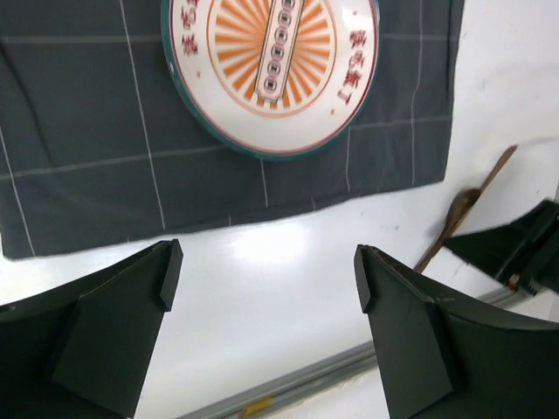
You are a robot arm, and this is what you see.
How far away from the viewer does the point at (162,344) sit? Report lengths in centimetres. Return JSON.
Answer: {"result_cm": 34.0}
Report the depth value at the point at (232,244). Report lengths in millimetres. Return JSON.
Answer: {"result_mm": 342}
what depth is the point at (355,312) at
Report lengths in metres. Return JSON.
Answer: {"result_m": 0.451}
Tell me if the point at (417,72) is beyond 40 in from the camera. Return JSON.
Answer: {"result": false}
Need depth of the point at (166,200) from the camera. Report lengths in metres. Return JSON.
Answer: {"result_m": 0.293}
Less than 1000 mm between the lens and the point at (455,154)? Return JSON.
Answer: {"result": true}
